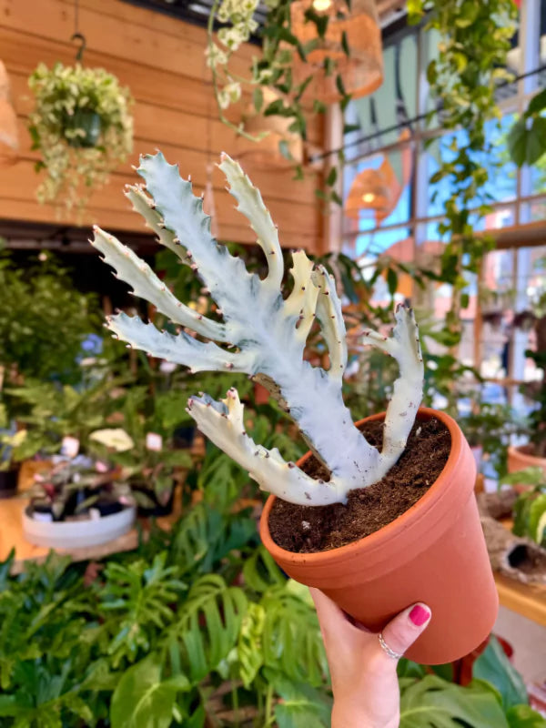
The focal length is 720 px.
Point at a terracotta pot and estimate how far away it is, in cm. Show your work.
Position in the image: (413, 563)
Edge pixels: (293, 578), (484, 543)
Span in pixels = √((484 - 293)² + (578 - 543)²) = 194 px
True span ≈ 14.2 cm
Distance from the camera = focal length · true span / span in pixels = 720 · 14.2 / 194 = 52.7 cm
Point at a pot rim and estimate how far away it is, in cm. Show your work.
Position in the image: (404, 521)
Edge pixels: (288, 563), (475, 467)
Span in pixels = √((475 - 288)² + (563 - 467)²) = 210 px
True span ≈ 14.7 cm
Distance from the camera = focal length · true span / span in pixels = 720 · 14.7 / 210 = 50.4 cm
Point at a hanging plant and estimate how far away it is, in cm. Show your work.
Position in the image: (77, 130)
Edge pixels: (75, 208), (81, 66)
Span in pixels = √((81 - 75)² + (208 - 66)²) = 142 px
True span ≈ 37.8 cm
Distance from the camera = focal length · true span / span in pixels = 720 · 37.8 / 142 = 191.7 cm
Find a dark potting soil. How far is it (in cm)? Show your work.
Position in the image: (364, 500)
Edge pixels: (278, 545), (449, 441)
Span in pixels = √((449 - 278)² + (545 - 441)²) = 200 px
True span ≈ 15.4 cm
Distance from the camera = focal length · true span / span in pixels = 720 · 15.4 / 200 = 55.4 cm
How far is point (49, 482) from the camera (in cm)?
146.4
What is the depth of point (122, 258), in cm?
47.0
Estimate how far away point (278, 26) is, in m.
1.07
